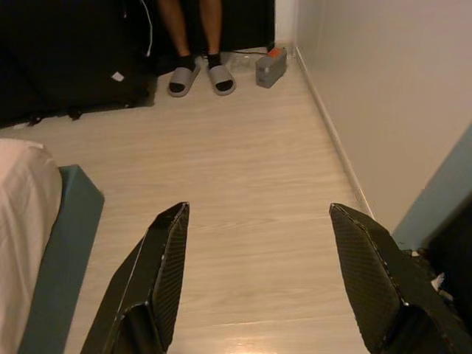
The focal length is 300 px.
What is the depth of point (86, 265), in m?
0.911
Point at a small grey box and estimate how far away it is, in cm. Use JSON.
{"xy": [271, 67], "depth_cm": 134.5}
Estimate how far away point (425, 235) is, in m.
0.777
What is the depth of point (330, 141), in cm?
114.2
